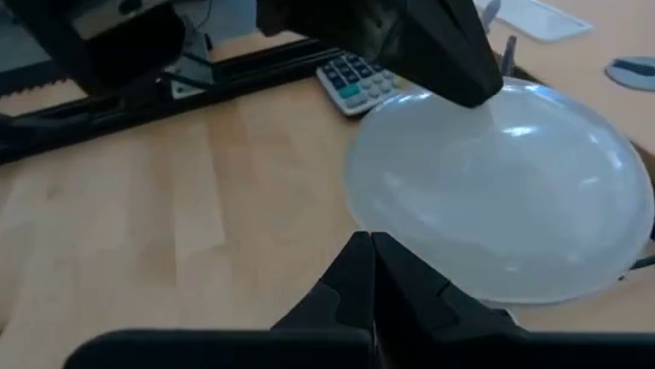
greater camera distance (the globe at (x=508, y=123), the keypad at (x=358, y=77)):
The keypad.
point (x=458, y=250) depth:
5 inches.
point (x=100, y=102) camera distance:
19 inches.
